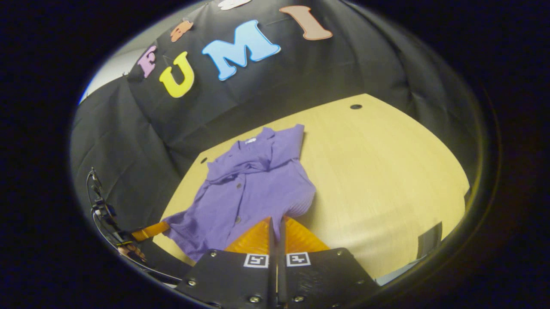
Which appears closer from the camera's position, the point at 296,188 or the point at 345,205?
the point at 345,205

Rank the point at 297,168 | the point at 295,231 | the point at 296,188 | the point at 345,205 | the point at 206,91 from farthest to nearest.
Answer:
the point at 206,91
the point at 297,168
the point at 296,188
the point at 345,205
the point at 295,231

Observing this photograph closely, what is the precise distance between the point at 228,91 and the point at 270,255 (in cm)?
72.0

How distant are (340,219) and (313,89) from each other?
60.2cm

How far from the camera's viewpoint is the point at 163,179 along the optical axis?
945mm

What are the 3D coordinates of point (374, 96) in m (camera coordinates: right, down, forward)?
(0.493, -0.351, 0.494)

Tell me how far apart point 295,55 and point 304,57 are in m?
0.04

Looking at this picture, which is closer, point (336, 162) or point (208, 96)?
point (336, 162)

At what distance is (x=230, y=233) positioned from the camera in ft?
0.84

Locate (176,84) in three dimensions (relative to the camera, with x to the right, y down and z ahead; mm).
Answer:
(-589, -498, 545)

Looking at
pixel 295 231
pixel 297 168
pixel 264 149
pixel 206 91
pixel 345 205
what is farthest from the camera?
pixel 206 91

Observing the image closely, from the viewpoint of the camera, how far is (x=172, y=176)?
0.97m

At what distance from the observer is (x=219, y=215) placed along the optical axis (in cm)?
31.0

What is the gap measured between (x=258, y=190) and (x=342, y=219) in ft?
0.70

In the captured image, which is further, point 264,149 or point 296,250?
point 264,149

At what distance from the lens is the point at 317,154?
1.173 feet

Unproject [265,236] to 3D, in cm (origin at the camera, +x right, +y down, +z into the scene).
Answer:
(-0.8, 7.5, 9.9)

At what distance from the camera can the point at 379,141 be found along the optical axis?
0.29 meters

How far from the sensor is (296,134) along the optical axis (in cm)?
40.7

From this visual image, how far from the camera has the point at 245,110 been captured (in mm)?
651

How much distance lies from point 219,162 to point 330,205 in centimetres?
43.6

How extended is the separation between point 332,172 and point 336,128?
0.671 feet

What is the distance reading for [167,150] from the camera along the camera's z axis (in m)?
0.85
